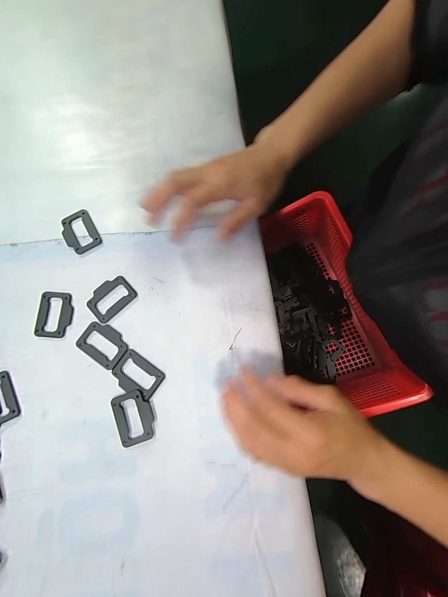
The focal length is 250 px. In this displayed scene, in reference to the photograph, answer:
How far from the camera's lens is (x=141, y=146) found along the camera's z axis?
32.1 centimetres

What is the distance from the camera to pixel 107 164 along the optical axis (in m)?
0.319

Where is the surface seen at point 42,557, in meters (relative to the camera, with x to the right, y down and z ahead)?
(-0.177, 0.253, 0.242)

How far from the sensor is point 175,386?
10.47 inches

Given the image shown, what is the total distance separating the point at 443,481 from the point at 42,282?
43.1cm

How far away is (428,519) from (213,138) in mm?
444

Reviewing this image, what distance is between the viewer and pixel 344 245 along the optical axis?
1.159 ft

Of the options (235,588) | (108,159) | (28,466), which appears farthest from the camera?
(108,159)

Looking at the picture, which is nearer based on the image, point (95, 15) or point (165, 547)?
point (165, 547)

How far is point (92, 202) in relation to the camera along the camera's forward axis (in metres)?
0.312

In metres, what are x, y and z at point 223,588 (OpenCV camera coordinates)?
(0.000, 0.271, 0.232)

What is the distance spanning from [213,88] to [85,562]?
1.845 ft

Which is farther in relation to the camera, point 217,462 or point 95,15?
point 95,15

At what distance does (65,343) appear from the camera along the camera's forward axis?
27.6cm

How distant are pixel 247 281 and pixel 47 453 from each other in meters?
0.279

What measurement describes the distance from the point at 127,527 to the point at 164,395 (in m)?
0.128

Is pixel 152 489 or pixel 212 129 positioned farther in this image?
pixel 212 129

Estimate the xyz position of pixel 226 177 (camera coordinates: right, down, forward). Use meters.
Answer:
(0.002, -0.112, 0.229)

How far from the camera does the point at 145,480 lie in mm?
252

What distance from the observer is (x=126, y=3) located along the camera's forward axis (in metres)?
0.362

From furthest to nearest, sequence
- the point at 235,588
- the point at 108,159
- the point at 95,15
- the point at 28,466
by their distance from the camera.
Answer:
the point at 95,15
the point at 108,159
the point at 28,466
the point at 235,588

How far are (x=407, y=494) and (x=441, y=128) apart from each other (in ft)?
0.912

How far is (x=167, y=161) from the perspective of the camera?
318 millimetres
